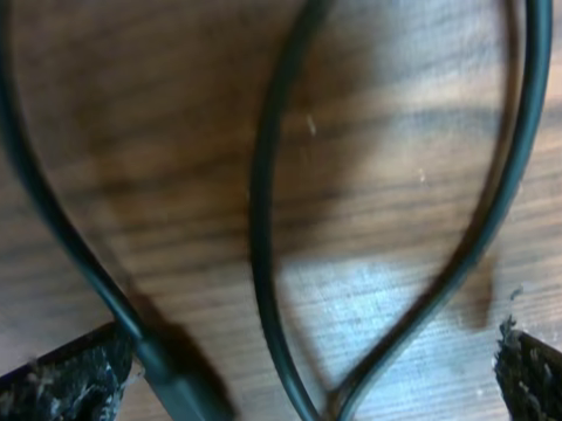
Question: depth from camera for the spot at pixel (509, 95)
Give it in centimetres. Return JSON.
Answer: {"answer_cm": 7.2}

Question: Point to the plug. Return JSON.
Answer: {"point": [171, 374]}

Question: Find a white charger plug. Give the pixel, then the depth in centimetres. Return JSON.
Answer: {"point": null, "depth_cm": null}

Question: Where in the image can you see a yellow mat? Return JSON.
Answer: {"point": null}

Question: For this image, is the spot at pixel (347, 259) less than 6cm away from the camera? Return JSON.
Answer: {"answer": false}

